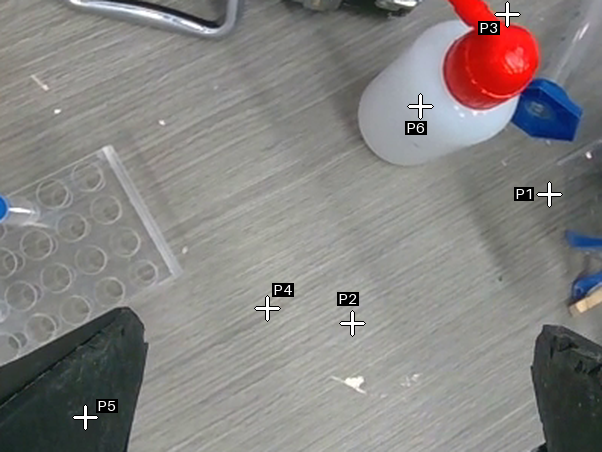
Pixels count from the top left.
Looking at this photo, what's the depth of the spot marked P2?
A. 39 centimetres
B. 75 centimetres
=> A
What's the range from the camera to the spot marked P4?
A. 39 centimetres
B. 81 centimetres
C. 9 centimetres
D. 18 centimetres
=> A
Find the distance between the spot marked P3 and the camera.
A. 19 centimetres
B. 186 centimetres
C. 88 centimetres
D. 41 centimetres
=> D
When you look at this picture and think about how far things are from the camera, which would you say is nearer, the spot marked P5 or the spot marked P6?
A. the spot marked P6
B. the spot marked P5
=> B
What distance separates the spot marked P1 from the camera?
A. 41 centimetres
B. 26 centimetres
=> A
